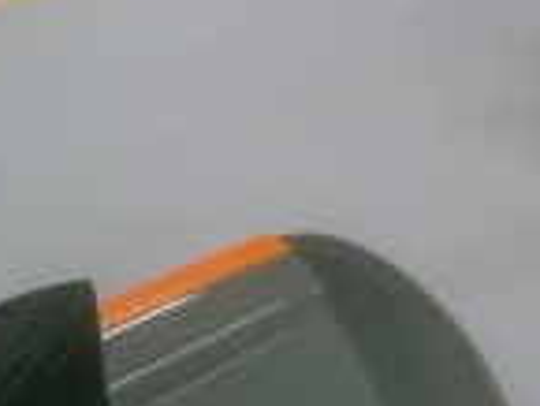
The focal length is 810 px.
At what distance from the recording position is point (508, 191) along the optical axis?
0.948 feet

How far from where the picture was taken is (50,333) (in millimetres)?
82

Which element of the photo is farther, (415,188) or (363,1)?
(363,1)

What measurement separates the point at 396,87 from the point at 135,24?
12.4 cm

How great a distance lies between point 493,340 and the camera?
231 millimetres

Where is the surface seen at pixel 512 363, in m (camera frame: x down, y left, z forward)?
(0.046, -0.070, 0.225)

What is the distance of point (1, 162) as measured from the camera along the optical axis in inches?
11.73

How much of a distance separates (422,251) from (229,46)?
0.153 meters

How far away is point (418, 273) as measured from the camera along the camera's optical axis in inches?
10.00

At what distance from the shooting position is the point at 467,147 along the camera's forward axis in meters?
0.312

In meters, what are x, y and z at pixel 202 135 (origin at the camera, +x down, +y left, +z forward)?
(-0.025, 0.024, 0.314)

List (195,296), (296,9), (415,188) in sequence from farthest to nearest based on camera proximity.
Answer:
(296,9) → (415,188) → (195,296)

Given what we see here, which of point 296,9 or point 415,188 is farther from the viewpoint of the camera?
point 296,9

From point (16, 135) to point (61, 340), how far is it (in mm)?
241

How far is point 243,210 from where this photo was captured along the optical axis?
278 millimetres

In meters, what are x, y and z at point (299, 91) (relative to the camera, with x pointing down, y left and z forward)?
(-0.046, -0.013, 0.342)

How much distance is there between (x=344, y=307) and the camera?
22.9 centimetres

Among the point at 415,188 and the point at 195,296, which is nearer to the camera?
the point at 195,296

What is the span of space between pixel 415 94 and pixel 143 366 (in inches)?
7.08

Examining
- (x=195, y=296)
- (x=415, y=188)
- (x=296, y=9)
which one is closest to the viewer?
(x=195, y=296)

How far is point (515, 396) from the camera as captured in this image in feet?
0.704

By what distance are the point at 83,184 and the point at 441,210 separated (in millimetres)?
123

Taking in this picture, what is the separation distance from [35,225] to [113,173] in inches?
1.40
